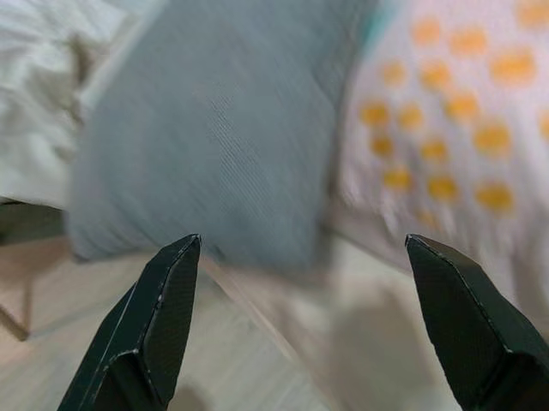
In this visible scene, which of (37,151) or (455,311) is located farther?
(37,151)

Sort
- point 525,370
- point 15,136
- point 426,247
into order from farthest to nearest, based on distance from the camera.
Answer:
point 15,136 > point 426,247 > point 525,370

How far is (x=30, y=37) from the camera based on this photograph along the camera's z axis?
470 millimetres

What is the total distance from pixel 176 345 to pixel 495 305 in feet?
0.24

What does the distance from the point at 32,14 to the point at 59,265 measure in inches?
23.41

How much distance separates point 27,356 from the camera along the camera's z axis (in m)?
0.82

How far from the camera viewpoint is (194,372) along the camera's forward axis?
64.7 cm

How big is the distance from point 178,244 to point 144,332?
3.8 centimetres

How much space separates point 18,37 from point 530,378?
0.60 meters

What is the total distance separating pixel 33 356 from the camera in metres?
0.82

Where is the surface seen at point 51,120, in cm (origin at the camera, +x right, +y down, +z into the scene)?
(-30.9, -11.2, 48.4)

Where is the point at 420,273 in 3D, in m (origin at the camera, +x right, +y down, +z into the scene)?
(0.041, 0.020, 0.099)

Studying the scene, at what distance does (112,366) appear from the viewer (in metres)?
0.07

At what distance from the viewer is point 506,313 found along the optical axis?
0.246 ft

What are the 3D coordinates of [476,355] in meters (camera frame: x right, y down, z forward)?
(0.046, 0.035, 0.080)

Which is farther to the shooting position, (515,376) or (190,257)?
(190,257)

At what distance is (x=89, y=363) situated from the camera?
0.214ft

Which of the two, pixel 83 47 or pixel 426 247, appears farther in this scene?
pixel 83 47

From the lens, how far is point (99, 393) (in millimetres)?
63

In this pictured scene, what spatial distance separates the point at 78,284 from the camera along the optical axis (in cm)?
84.3

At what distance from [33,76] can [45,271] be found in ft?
1.87

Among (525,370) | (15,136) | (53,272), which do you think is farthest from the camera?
(53,272)
